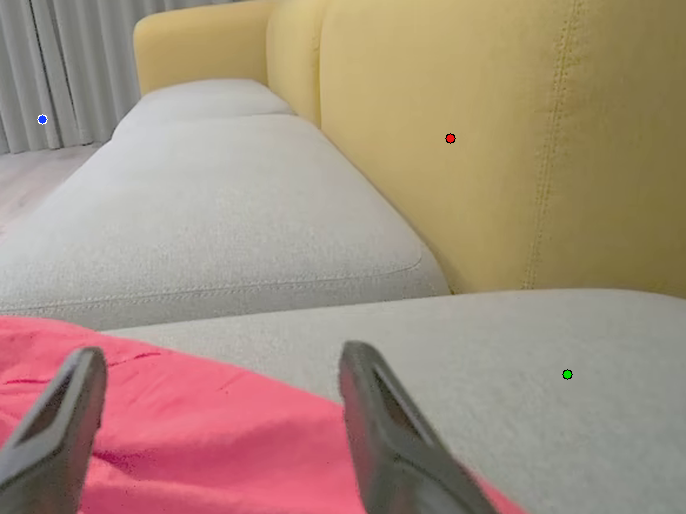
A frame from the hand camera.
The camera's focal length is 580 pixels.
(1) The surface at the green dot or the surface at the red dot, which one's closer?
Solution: surface at the green dot
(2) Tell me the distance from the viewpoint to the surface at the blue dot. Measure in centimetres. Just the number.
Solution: 332.3
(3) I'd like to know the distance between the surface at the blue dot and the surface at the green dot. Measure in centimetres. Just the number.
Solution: 365.4
